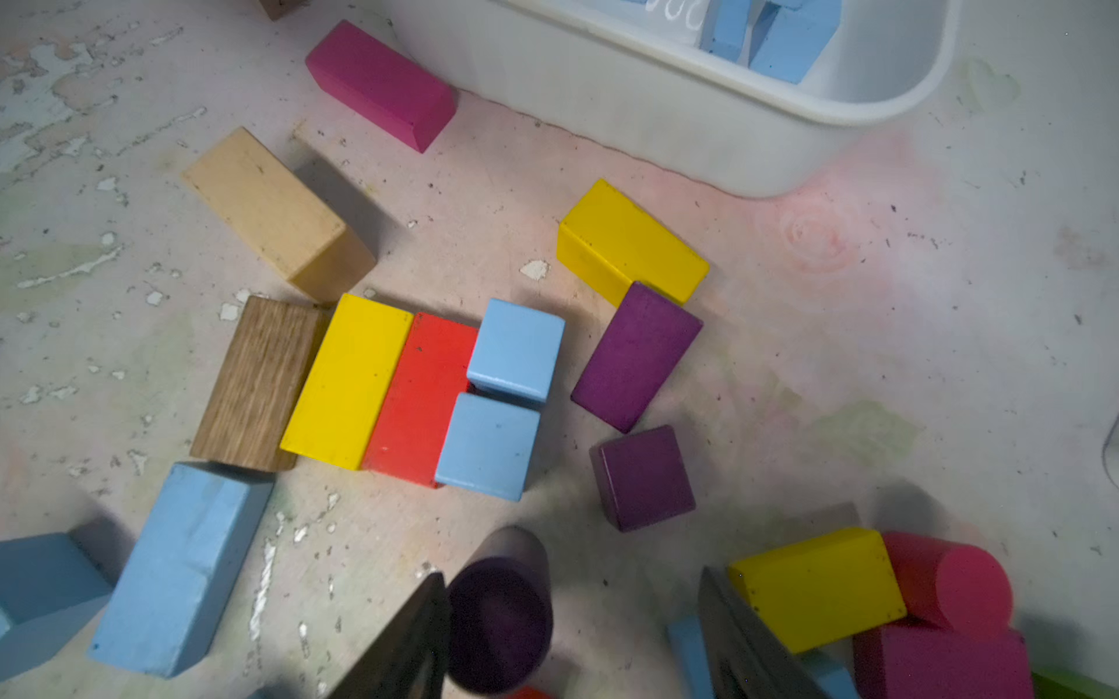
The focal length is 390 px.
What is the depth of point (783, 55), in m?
0.202
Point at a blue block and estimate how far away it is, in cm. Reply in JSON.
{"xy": [153, 636], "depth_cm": 12.8}
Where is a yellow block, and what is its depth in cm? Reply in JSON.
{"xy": [615, 246], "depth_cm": 15.8}
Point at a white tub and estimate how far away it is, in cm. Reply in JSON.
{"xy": [557, 59], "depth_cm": 15.4}
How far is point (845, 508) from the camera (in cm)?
17.2
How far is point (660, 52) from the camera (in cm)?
13.6
